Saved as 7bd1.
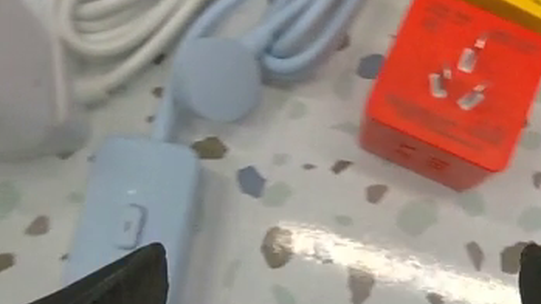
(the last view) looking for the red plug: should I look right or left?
Right.
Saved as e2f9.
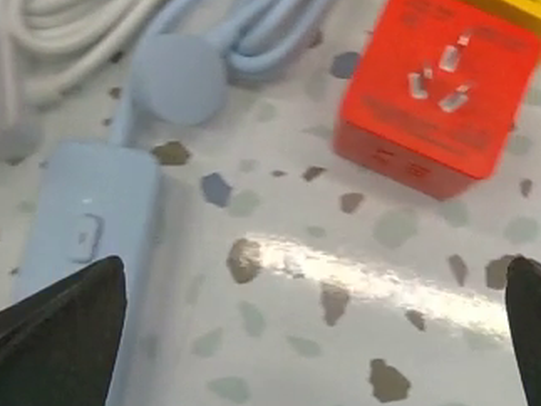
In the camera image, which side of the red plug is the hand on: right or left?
Left.
